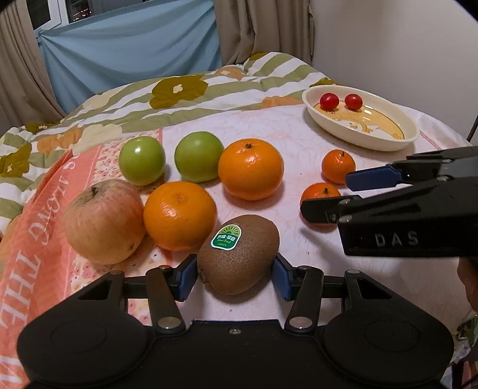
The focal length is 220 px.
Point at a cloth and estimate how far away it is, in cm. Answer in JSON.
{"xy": [251, 27], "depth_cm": 94.2}
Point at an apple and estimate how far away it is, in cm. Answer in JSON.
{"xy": [142, 156], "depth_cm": 21.3}
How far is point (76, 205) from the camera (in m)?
0.141
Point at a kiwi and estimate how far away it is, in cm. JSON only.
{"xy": [233, 261], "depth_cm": 12.6}
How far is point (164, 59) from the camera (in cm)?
115.6
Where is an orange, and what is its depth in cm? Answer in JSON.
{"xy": [179, 214], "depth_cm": 15.3}
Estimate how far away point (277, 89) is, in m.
0.795
